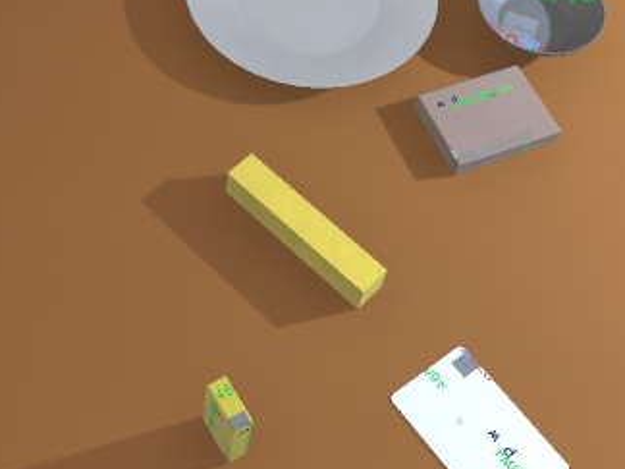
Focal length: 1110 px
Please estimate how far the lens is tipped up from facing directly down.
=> 30 degrees.
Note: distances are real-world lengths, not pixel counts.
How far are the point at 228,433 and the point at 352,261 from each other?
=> 5.1 inches.
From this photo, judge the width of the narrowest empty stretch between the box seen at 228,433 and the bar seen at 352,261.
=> 3.9 inches.
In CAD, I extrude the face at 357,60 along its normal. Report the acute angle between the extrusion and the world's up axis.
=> 20 degrees.
